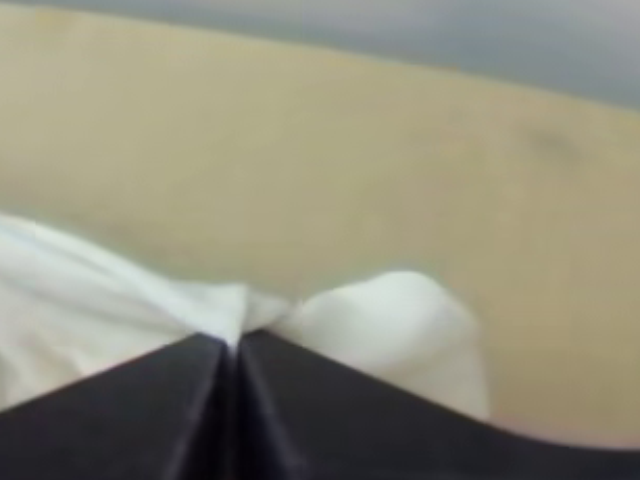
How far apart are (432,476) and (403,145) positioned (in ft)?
1.02

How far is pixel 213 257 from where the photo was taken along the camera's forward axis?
12.12 inches

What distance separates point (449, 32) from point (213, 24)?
0.615 ft

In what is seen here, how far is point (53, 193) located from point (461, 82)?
8.74 inches

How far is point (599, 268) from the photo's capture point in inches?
12.22

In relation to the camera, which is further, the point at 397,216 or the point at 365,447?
the point at 397,216

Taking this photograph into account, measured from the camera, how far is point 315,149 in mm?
348

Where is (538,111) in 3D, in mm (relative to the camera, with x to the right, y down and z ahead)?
(119, -66, 368)

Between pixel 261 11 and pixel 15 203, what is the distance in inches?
11.10

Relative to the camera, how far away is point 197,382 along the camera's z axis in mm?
76

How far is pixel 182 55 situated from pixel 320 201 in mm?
128

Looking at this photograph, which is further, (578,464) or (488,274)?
(488,274)

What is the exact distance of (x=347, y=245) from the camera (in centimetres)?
31.5

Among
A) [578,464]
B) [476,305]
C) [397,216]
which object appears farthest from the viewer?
[397,216]

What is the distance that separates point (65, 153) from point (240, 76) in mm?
103

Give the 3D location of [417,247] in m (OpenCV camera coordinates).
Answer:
(0.043, 0.004, 0.315)

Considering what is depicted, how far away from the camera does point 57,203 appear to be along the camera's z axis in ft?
1.06

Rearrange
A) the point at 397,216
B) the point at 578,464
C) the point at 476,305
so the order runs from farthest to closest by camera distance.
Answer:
the point at 397,216, the point at 476,305, the point at 578,464

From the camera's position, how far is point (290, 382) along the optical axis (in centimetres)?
7.5

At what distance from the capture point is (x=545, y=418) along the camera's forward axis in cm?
26.8

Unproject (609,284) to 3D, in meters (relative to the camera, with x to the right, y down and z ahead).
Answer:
(0.131, 0.023, 0.306)

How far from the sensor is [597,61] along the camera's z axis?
0.49 m
